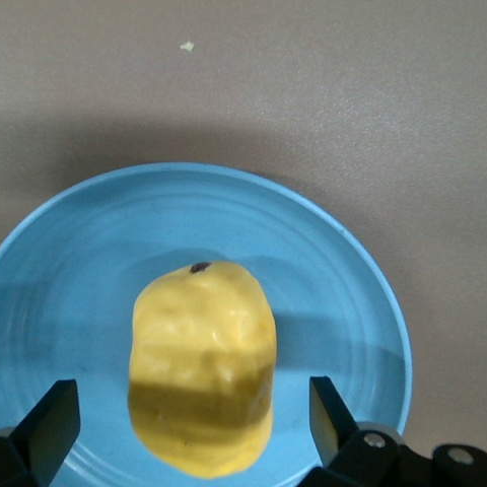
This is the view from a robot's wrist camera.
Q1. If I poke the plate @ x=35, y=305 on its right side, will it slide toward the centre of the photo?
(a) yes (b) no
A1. b

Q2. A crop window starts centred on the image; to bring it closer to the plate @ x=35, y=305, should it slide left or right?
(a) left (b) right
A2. a

